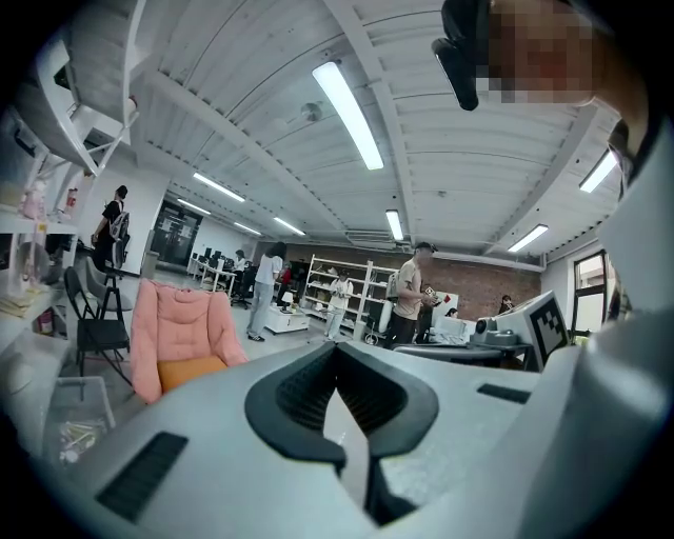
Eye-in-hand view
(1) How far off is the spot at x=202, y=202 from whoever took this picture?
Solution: 424.0cm.
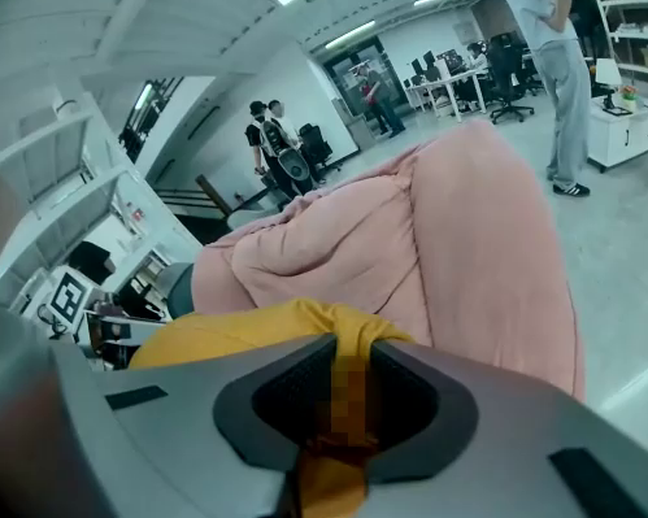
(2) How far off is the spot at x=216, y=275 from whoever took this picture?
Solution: 42.9cm.
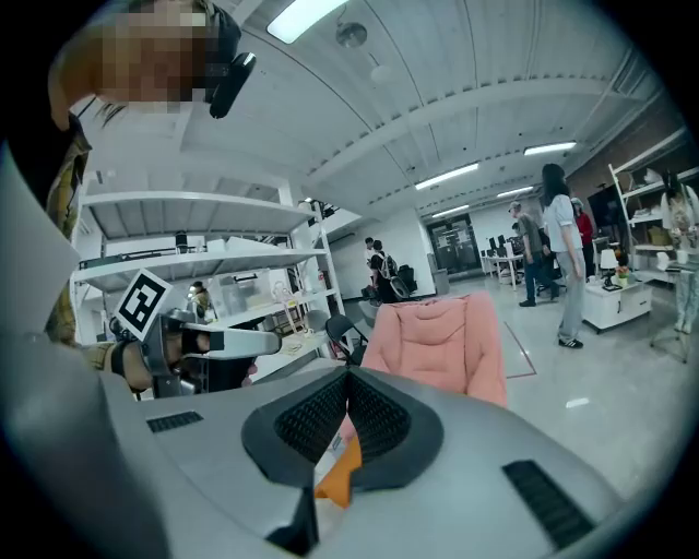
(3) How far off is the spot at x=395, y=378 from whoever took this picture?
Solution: 9.4cm.
